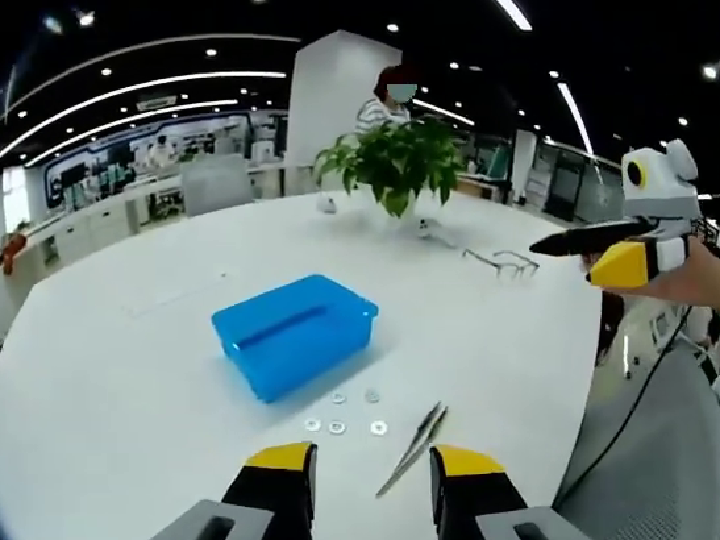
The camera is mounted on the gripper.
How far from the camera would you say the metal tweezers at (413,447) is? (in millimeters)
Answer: Depth: 213 millimeters.
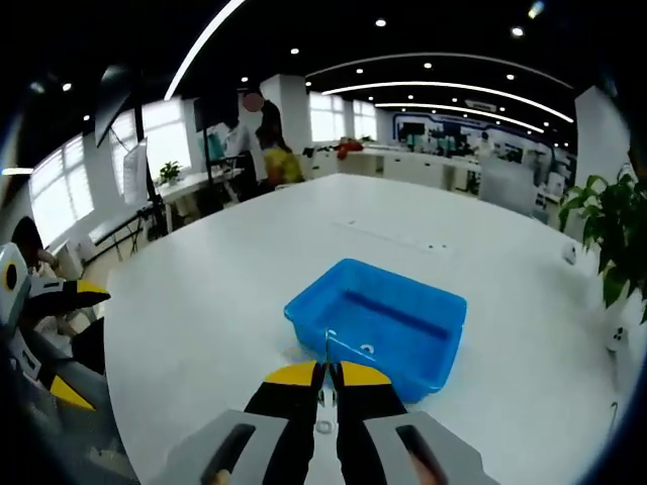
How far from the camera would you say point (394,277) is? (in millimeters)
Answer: Depth: 244 millimeters.
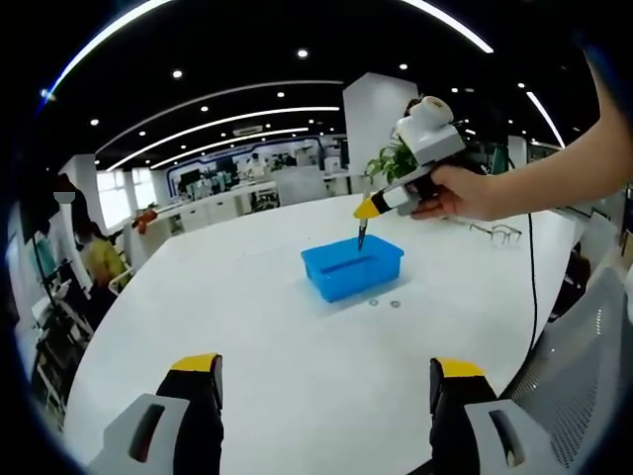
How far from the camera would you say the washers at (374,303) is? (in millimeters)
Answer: Depth: 332 millimeters.
